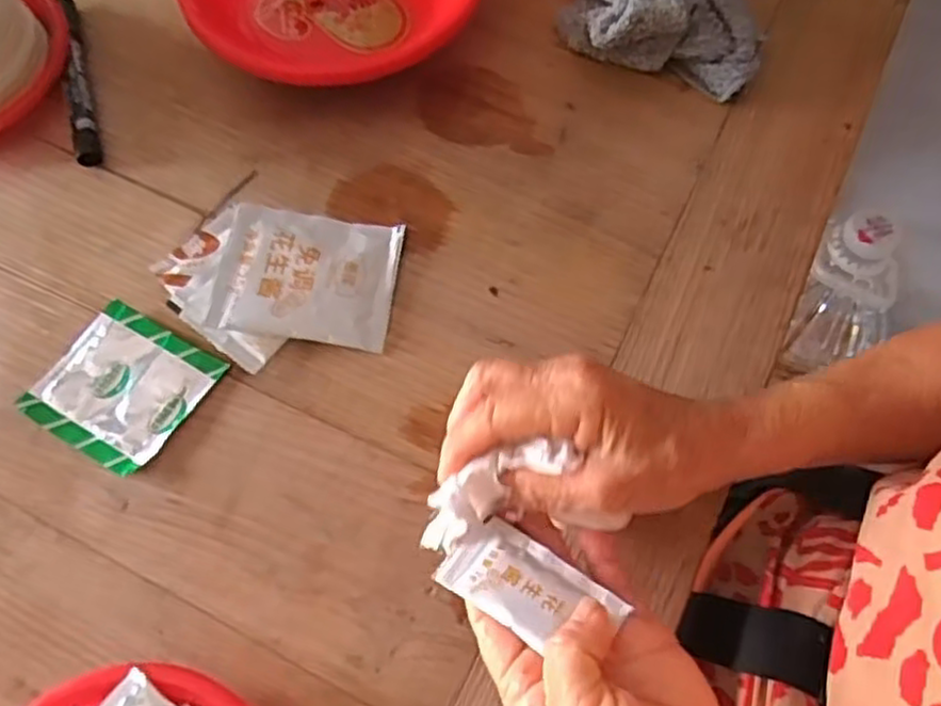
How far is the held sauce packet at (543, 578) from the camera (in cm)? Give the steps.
Endpoints: (479, 526), (620, 623)
Physical size ≈ 7.3 cm
Size in the image = √((620 − 479)² + (623 − 526)²) = 171 px
Focal length ≈ 750 px
Distance = focal length × physical size ÷ size in the image = 750 × 7.3 ÷ 171 = 32.0 cm
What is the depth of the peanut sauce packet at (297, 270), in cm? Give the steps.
Endpoints: (217, 266), (394, 292)
Physical size ≈ 10.1 cm
Size in the image = √((394 − 217)² + (292 − 266)²) = 179 px
Distance = focal length × physical size ÷ size in the image = 750 × 10.1 ÷ 179 = 42.3 cm
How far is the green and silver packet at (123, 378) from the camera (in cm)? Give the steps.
Endpoints: (173, 330), (73, 448)
Physical size ≈ 8.2 cm
Size in the image = √((173 − 73)² + (448 − 330)²) = 155 px
Distance = focal length × physical size ÷ size in the image = 750 × 8.2 ÷ 155 = 39.7 cm
